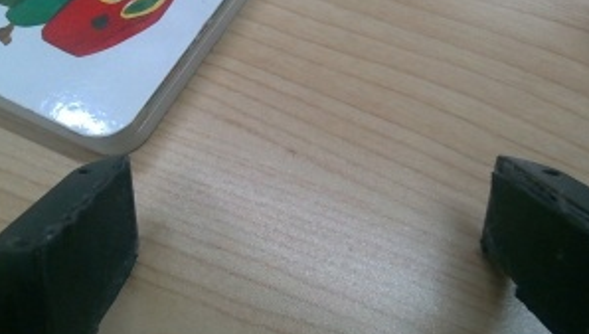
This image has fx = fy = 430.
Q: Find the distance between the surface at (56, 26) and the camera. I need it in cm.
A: Around 11.2 centimeters.
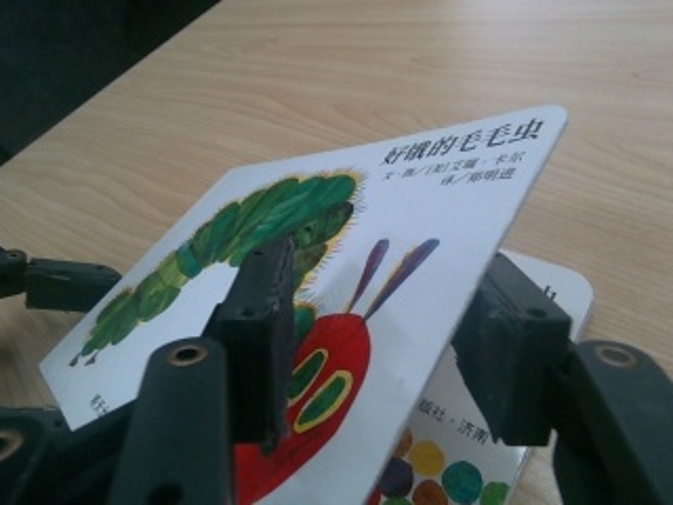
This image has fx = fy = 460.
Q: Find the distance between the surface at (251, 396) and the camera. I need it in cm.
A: Around 7.3 centimeters.
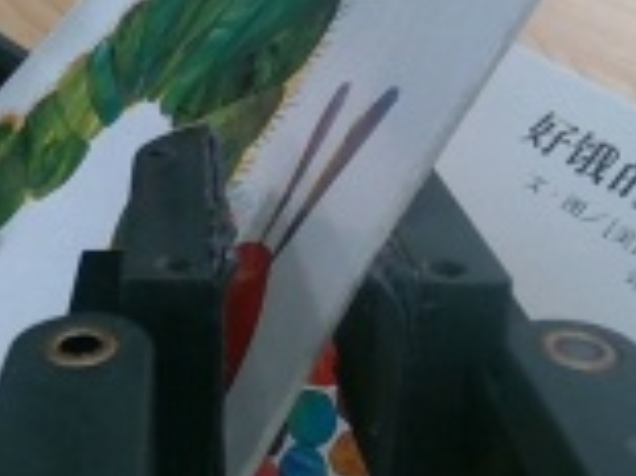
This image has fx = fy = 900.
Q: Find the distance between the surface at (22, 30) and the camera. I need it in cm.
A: Around 31.0 centimeters.
